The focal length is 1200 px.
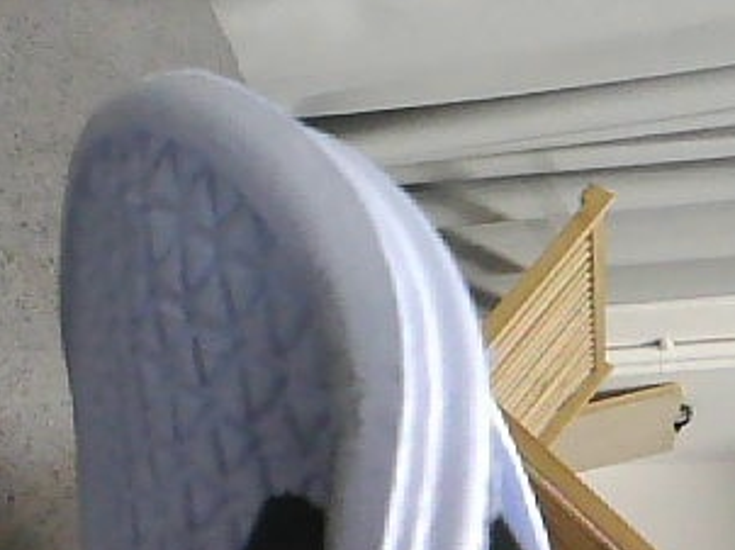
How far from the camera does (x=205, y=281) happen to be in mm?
154

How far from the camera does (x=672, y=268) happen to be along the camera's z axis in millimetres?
1259

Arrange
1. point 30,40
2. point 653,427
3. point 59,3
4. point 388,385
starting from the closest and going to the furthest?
point 388,385, point 30,40, point 59,3, point 653,427

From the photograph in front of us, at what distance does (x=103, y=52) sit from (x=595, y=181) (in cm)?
59.5

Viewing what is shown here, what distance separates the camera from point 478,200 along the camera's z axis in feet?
3.75

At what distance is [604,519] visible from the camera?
90.5cm

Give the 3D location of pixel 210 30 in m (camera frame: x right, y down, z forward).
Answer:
(-0.107, -0.167, 0.819)

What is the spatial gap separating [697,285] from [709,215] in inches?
6.21

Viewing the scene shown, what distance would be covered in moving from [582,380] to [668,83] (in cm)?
48.1

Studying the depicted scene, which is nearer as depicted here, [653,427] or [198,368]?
[198,368]

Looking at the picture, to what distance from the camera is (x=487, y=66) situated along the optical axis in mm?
919

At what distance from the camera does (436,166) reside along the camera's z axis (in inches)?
42.91

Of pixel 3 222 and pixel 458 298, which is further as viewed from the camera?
pixel 3 222

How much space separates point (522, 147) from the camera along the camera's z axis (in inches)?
41.29

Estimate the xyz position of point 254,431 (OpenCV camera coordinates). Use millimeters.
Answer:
(-14, 19, 146)

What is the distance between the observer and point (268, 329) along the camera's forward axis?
0.14 metres

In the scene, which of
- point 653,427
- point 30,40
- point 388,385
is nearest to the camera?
point 388,385

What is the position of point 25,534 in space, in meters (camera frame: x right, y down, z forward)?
(-0.140, 0.106, 0.499)

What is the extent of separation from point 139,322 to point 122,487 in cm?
3.0

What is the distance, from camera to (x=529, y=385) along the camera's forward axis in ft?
3.86

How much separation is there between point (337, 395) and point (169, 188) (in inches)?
2.26

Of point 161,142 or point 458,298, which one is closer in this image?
point 458,298

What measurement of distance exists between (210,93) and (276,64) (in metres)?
0.77
